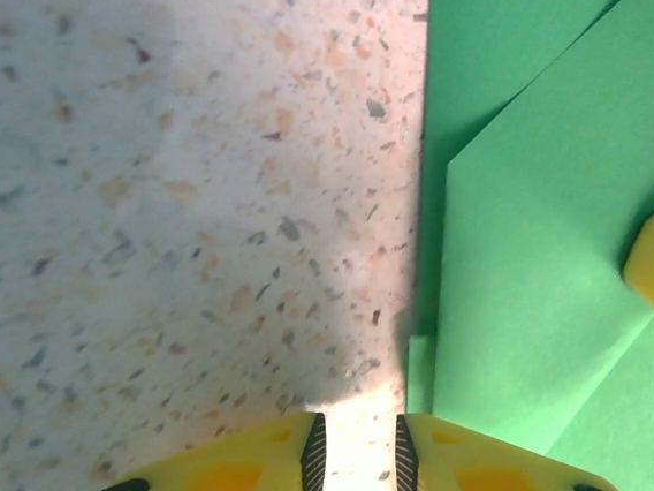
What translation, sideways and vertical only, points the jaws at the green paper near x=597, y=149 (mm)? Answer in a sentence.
The alignment correction needed for the green paper near x=597, y=149 in the end effector's frame is 48 millimetres right and 53 millimetres up.
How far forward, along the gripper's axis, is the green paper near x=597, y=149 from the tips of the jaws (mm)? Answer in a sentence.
Along where the gripper points, the separation between its tips and the green paper near x=597, y=149 is 26 millimetres.
